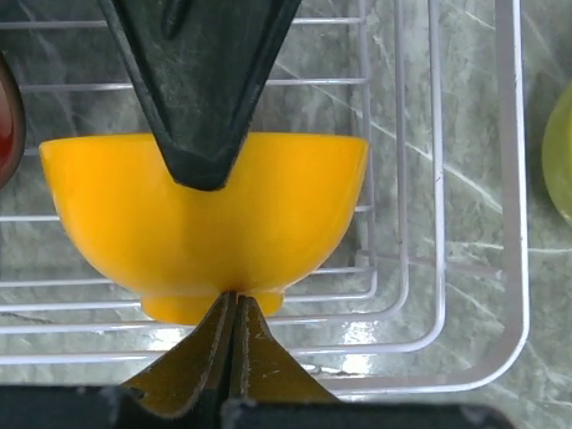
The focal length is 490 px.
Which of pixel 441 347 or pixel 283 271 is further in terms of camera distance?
pixel 441 347

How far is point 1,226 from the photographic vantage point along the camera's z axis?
0.24 m

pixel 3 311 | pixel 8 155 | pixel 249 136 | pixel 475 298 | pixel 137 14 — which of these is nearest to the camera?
pixel 137 14

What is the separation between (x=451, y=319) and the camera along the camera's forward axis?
0.26 m

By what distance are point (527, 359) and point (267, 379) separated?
234mm

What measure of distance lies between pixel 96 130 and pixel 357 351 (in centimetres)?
17.7

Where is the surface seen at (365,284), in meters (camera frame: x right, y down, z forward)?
(0.042, 0.037, 0.259)

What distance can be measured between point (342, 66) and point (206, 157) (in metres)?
0.17

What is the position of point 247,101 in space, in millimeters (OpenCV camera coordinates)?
(-9, -25, 111)

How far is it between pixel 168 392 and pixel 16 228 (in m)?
0.21

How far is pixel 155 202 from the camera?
127mm

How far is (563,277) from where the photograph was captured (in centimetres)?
27.0

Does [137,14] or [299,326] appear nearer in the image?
[137,14]

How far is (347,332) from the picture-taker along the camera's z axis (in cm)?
25.7

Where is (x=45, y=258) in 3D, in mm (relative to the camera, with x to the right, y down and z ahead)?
(-124, 23, 243)

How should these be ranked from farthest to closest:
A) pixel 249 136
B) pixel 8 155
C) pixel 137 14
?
pixel 8 155 > pixel 249 136 > pixel 137 14

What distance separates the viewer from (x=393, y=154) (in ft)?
0.86

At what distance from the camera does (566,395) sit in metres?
0.27

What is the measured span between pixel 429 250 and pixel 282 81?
0.12 metres

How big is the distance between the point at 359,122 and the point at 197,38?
166mm

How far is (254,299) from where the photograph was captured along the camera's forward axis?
13.8 centimetres

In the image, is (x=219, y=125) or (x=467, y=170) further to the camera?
(x=467, y=170)

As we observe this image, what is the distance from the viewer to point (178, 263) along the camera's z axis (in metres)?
0.13
